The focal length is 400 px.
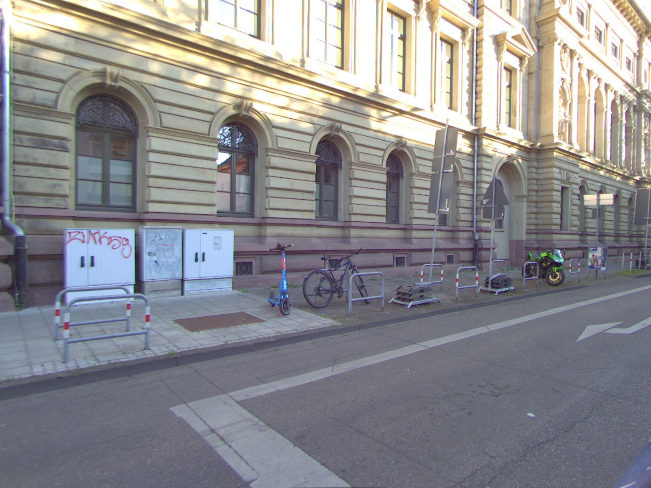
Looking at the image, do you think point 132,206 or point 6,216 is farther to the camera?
point 132,206

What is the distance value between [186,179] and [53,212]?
267 centimetres

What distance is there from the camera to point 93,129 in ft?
29.0

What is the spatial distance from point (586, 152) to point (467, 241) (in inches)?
389

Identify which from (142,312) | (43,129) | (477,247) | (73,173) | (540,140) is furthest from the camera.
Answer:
(540,140)

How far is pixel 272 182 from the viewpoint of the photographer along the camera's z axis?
35.5 ft

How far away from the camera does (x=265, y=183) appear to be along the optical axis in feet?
35.6

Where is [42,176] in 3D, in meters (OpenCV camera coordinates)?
(-5.35, -1.23, 7.82)

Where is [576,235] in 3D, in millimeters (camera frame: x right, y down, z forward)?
(12945, -421, 20388)

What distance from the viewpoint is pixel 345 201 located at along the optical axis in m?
12.9

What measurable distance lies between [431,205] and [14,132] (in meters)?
8.38

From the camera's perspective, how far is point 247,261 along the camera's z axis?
10539mm

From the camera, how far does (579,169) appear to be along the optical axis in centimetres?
2049

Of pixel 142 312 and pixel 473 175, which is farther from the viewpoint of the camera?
pixel 473 175

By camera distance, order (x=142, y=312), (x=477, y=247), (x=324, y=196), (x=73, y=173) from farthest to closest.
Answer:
(x=477, y=247) → (x=324, y=196) → (x=73, y=173) → (x=142, y=312)

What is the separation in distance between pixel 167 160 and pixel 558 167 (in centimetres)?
1795

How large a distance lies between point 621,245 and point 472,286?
827 inches

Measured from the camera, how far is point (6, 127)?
7.36 meters

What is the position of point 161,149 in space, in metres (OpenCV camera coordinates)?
(-3.63, -2.04, 9.09)

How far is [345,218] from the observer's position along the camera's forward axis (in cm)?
1294

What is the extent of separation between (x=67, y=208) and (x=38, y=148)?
1.16 metres

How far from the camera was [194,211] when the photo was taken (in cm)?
961

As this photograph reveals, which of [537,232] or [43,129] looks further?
[537,232]
